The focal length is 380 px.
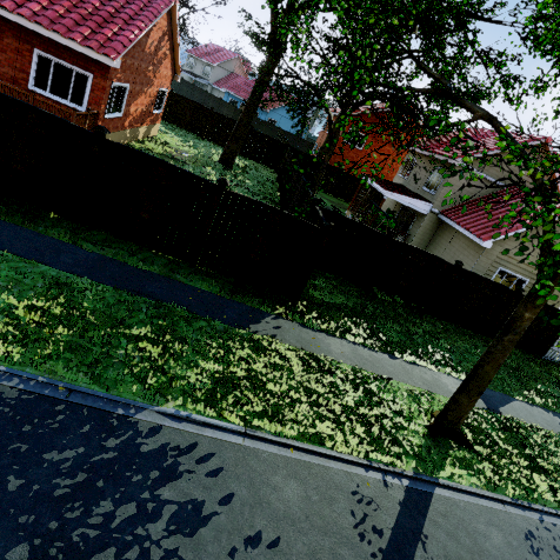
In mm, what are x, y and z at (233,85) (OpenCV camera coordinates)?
(-7116, -30630, 59069)

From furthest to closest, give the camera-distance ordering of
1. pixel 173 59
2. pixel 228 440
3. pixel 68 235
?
1. pixel 173 59
2. pixel 68 235
3. pixel 228 440

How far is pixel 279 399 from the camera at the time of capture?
24.2 ft

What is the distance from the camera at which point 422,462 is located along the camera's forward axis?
25.0 ft

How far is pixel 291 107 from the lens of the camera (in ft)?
57.7

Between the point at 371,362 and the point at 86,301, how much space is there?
698cm

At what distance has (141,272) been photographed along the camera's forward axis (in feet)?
31.0

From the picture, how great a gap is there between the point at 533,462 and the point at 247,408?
7.52 meters

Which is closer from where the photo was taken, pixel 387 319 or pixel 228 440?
pixel 228 440

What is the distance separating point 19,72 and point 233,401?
14826 mm

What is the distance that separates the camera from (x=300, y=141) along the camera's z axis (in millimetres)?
53071

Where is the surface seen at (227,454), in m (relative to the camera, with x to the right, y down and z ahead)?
(-0.80, 2.74, 6.03)

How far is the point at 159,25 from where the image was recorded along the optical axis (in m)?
17.3

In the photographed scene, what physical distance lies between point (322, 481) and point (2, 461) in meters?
4.47

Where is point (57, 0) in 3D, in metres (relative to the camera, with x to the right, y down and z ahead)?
(-8.02, -10.12, 13.90)

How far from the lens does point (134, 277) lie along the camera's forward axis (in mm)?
9128

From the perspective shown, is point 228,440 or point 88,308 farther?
point 88,308

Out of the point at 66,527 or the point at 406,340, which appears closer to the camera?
the point at 66,527

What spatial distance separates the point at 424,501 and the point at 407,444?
128 cm

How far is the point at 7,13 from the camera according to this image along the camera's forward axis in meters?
12.8

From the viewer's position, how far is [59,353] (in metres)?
6.41

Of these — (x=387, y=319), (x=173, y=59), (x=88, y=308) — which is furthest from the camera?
(x=173, y=59)

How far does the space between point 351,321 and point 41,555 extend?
348 inches
